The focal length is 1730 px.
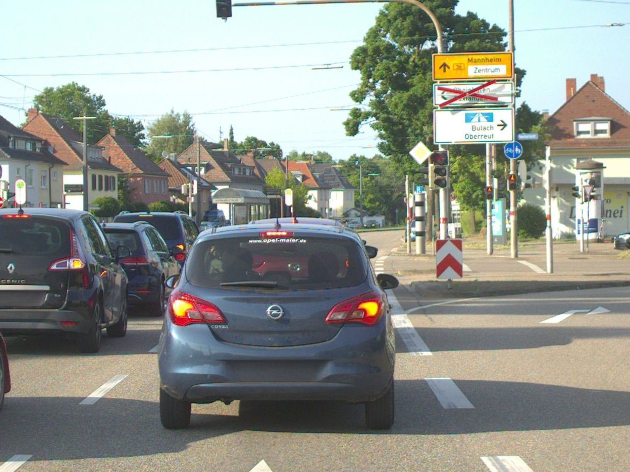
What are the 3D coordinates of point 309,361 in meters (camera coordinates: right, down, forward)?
(-0.04, 0.86, 11.84)

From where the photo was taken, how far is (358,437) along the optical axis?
12.1 metres

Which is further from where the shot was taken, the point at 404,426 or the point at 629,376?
the point at 629,376

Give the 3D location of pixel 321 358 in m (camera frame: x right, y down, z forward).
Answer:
(0.05, 0.84, 11.86)

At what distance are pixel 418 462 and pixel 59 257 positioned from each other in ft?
29.2

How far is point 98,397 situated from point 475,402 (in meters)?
3.19

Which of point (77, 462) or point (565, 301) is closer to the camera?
point (77, 462)

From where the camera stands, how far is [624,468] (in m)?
10.7

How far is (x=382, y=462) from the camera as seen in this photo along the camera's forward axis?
11.0 m

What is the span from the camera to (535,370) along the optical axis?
17712 millimetres

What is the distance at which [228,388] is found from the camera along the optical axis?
11.9 metres

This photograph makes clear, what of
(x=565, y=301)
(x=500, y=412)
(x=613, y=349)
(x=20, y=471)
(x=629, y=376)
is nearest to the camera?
(x=20, y=471)

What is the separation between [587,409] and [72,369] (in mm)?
5603

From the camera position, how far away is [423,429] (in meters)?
12.7

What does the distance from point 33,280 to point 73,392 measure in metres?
3.88

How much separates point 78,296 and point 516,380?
5172 mm

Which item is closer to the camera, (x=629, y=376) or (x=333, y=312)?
(x=333, y=312)

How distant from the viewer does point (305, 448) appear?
11.4 m

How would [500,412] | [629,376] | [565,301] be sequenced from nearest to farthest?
[500,412] < [629,376] < [565,301]

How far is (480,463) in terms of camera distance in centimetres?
1088

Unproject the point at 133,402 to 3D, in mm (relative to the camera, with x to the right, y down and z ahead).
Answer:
(-1509, 1371, 14308)

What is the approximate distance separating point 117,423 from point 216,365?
1.28 metres

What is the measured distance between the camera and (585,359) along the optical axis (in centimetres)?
1899
